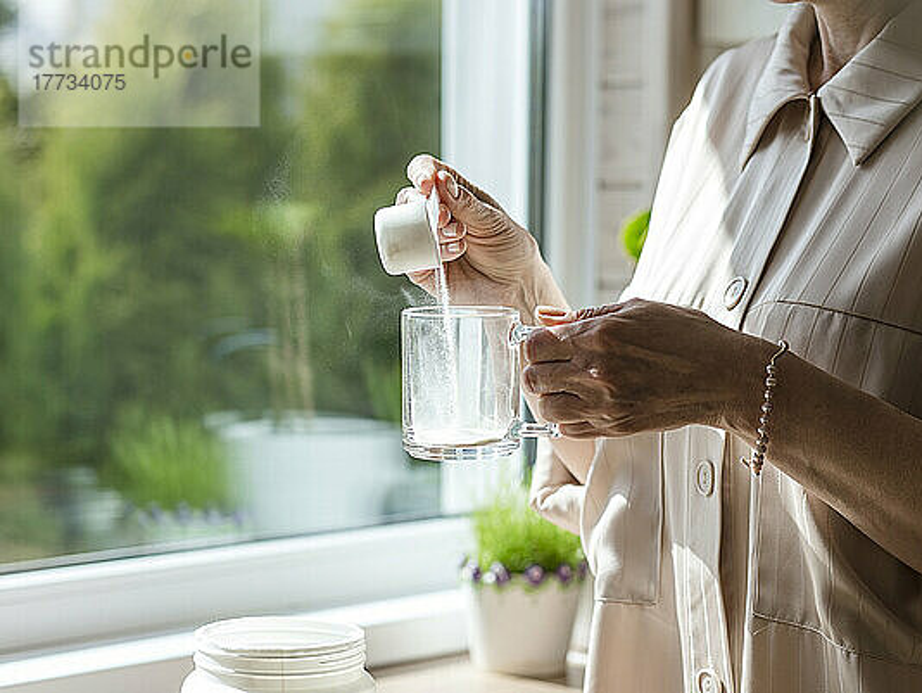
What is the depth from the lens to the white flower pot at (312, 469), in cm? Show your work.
Opposite edges: (230, 482), (405, 464)
True size parallel to the image plane ≈ 24.7 cm
Apparent size = √((405 - 230)² + (482 - 464)²) = 176 px
Focal length ≈ 1370 px
Distance from the camera = focal length · true size / apparent size = 1370 · 24.7 / 176 = 192.3 cm
